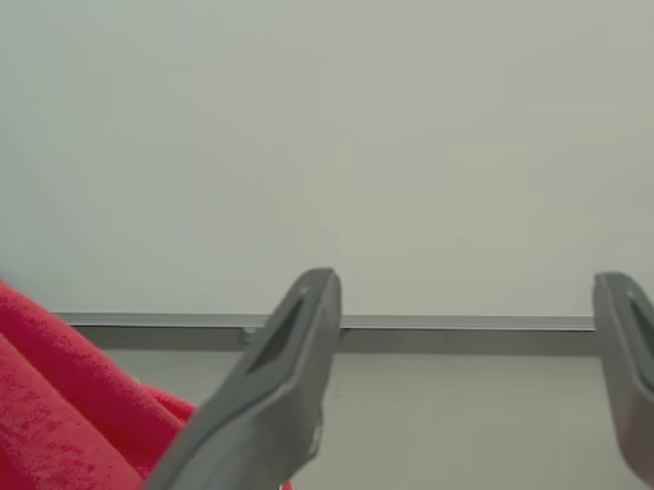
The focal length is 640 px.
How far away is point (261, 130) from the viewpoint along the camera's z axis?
654mm

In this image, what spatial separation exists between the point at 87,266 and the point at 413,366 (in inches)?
16.00

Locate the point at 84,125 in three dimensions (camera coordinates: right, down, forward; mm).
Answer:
(-244, -124, 704)

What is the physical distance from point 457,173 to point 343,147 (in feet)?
0.38

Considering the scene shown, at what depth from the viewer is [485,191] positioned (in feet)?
2.06

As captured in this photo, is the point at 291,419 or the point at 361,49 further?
the point at 361,49

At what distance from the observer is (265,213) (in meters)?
0.71

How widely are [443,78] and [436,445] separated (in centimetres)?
37.9

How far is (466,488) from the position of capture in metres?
0.62

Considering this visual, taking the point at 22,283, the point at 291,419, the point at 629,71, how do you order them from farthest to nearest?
the point at 22,283, the point at 629,71, the point at 291,419

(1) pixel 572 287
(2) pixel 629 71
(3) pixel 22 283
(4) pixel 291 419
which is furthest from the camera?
(3) pixel 22 283

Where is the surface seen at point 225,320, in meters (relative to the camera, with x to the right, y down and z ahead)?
(-0.120, 0.093, 0.814)

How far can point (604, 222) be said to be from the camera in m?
0.61

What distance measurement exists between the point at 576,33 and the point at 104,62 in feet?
1.47

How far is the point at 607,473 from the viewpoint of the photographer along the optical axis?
594 millimetres

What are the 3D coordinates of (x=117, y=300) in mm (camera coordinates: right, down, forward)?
(-251, 68, 837)

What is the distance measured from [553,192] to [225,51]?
34.3cm

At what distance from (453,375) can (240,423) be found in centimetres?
69.9

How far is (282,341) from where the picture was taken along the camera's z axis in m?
0.10

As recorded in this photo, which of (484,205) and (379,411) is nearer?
(484,205)

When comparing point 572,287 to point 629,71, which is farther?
point 572,287

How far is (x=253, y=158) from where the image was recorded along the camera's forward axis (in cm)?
67.5

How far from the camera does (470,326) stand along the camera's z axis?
0.72 metres
